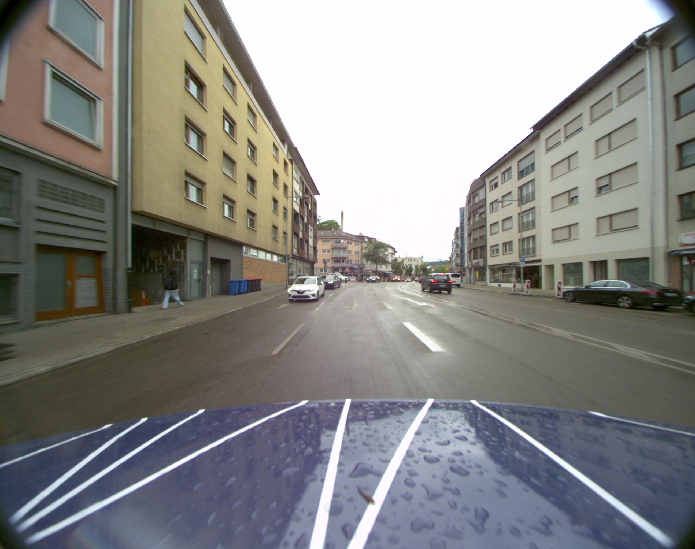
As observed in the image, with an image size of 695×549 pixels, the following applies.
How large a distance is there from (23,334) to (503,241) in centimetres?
3701

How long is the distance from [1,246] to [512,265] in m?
36.2

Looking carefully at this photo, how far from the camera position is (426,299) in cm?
1551

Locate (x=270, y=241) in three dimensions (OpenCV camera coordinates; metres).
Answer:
(-7.36, -3.40, 22.97)

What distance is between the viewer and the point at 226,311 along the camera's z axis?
11180mm

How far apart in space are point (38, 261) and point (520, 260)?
96.2ft

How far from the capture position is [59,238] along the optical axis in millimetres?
7433

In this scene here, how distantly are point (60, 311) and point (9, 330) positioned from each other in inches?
53.1

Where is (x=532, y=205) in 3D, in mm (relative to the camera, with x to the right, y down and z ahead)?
(18997, -7439, 25231)

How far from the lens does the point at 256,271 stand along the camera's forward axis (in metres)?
21.0

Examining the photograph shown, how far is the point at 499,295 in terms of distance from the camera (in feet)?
69.7

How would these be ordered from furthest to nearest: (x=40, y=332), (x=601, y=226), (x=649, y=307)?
(x=601, y=226) > (x=649, y=307) > (x=40, y=332)

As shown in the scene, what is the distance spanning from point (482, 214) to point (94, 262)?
40476 millimetres

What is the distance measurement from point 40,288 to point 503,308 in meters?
17.3

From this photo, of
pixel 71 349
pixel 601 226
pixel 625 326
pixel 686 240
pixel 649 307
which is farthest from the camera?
pixel 601 226

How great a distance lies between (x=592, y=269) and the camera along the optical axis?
1909 cm

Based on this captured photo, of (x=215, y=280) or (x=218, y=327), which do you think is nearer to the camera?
(x=218, y=327)

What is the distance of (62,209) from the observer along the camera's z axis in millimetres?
7505

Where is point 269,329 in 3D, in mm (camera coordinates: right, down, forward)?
(-2508, 1647, 7751)

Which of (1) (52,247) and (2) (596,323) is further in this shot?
(2) (596,323)

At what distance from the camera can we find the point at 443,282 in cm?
1884

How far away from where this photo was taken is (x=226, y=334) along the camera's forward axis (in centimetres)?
713

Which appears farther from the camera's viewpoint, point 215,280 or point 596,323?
point 215,280
